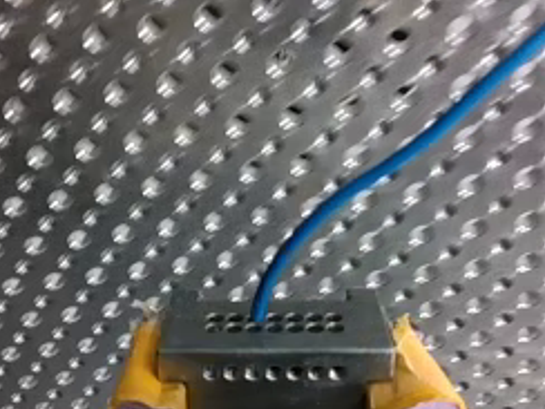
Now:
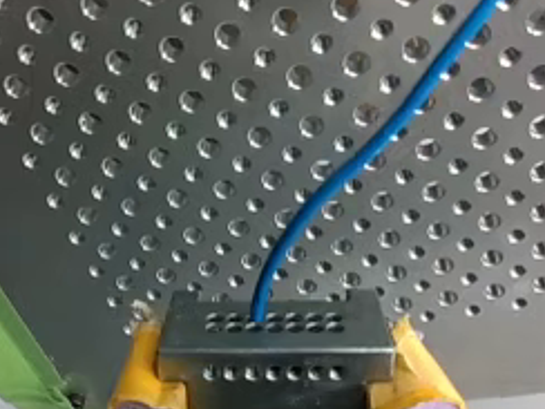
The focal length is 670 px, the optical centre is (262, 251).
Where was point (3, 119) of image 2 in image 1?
out of view
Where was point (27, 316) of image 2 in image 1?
out of view
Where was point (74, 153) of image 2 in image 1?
out of view
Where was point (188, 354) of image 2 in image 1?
moved
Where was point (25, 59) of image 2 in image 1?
out of view
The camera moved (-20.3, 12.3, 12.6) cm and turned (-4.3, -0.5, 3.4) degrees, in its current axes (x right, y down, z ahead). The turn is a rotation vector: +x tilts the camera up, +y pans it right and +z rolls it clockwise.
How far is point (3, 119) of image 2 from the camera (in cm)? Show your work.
In image 1: out of view, so can't triangulate
Depth ≈ 25.7 cm
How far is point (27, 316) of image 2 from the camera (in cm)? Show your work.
In image 1: out of view, so can't triangulate
Depth ≈ 33.0 cm
